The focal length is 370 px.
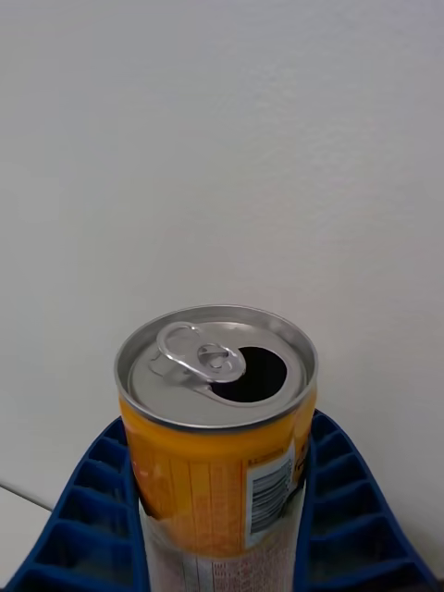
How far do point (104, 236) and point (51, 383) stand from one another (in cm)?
20.0

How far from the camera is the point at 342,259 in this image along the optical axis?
0.213 m

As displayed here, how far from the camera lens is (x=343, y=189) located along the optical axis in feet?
0.643

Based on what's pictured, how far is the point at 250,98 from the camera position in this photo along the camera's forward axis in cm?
19.4

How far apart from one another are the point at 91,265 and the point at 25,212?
6.9 centimetres

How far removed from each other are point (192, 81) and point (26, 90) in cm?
12.4

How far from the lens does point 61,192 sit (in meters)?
0.268

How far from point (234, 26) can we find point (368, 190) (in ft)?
0.354

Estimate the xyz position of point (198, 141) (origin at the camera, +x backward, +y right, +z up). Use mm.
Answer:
(-214, -12, 93)

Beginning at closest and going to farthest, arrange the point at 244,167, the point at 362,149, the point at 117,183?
the point at 362,149 → the point at 244,167 → the point at 117,183

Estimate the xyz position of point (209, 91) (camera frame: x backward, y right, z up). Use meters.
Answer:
(-0.199, -0.005, 0.115)

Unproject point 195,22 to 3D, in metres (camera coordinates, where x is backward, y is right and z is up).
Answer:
(-0.187, -0.012, 0.144)

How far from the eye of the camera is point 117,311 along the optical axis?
30.0cm

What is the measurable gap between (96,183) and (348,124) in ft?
0.545

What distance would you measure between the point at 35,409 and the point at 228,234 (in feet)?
1.107

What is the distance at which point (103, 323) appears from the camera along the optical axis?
1.027ft

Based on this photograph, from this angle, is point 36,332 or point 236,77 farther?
point 36,332

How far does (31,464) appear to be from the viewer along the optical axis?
489mm

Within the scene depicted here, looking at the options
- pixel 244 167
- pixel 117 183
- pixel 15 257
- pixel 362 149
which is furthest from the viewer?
pixel 15 257

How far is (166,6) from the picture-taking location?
0.620 feet

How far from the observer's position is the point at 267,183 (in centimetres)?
21.0

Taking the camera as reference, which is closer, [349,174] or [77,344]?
[349,174]

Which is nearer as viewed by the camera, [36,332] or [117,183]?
[117,183]
